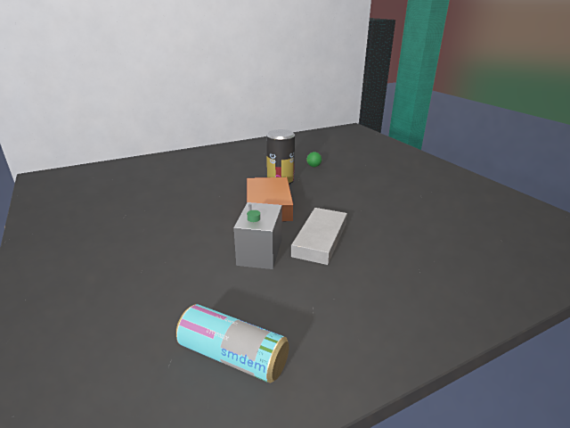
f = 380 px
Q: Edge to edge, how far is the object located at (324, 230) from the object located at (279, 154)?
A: ~0.164 meters
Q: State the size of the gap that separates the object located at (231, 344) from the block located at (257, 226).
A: ~0.140 meters
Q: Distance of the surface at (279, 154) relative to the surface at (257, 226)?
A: ~0.308 meters
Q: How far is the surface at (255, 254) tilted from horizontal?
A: ~90 deg
